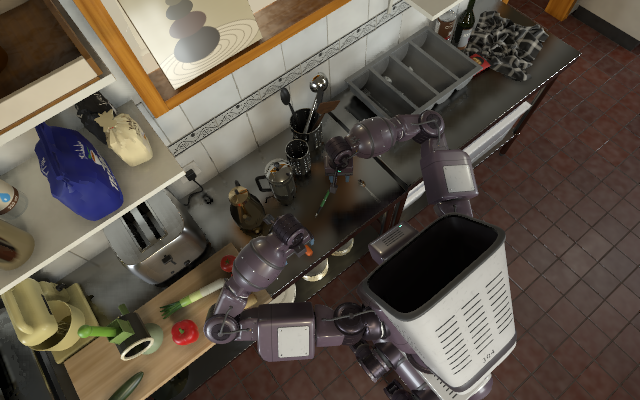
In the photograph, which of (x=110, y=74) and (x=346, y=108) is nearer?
(x=110, y=74)

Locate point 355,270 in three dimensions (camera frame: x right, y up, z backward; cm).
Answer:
(20.9, -41.5, -233.9)

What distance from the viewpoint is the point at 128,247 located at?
131.7 cm

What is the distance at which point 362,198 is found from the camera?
1.566 meters

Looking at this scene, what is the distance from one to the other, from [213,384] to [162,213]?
120.4 centimetres

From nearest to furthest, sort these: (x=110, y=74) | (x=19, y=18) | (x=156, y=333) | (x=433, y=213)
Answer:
(x=110, y=74)
(x=19, y=18)
(x=156, y=333)
(x=433, y=213)

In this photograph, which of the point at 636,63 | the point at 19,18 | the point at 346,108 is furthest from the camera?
the point at 636,63

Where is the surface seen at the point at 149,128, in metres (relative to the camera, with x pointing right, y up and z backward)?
(-0.466, 0.196, -1.086)

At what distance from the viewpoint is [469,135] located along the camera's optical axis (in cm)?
166.2

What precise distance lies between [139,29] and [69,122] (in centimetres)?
31.4

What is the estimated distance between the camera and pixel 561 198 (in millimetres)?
2459

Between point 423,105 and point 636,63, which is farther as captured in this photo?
point 636,63

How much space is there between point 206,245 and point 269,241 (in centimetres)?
51.8

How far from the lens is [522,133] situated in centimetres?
267.5

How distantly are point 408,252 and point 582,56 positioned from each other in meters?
2.767

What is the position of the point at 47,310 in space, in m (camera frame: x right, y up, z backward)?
(-0.852, -0.346, -1.242)

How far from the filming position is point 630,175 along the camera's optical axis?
98.37 inches

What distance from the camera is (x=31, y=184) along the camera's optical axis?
1.030 m

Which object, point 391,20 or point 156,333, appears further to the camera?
point 391,20

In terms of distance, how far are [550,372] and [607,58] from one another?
229.8 centimetres

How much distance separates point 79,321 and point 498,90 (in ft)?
6.150

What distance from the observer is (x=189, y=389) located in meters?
1.830

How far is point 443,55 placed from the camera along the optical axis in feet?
5.963
